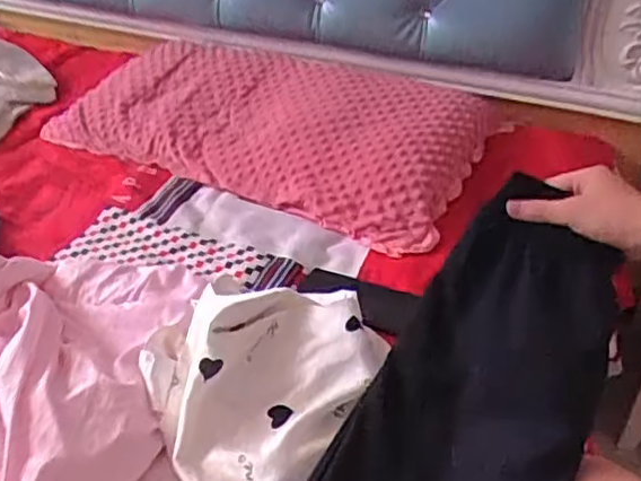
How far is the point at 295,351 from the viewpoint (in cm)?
78.1

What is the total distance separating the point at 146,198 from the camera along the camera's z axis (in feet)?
3.55

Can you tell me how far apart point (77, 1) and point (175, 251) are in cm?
83.4

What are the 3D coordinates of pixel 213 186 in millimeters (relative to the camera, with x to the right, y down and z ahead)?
(-168, -84, 1117)

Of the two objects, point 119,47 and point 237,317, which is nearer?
point 237,317

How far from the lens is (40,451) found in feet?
2.08

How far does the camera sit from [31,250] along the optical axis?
39.68 inches

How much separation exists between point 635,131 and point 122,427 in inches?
36.79

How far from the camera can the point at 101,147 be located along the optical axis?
118.3 centimetres

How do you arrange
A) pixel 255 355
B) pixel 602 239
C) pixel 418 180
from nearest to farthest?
pixel 602 239
pixel 255 355
pixel 418 180

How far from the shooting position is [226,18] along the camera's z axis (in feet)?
4.91

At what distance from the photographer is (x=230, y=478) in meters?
0.68

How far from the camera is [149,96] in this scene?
1259 millimetres

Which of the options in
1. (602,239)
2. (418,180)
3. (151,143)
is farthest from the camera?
(151,143)

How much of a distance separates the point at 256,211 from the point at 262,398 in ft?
1.24

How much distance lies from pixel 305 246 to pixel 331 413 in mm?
310

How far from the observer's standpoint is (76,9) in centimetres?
153.8

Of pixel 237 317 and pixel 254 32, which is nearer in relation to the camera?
pixel 237 317

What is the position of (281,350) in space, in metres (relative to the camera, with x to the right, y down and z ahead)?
(-0.043, 0.120, 0.780)

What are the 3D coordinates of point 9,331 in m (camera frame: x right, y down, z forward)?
(-0.349, 0.102, 0.787)

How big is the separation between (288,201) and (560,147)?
0.51m

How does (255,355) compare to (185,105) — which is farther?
(185,105)

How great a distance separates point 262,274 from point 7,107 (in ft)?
2.11
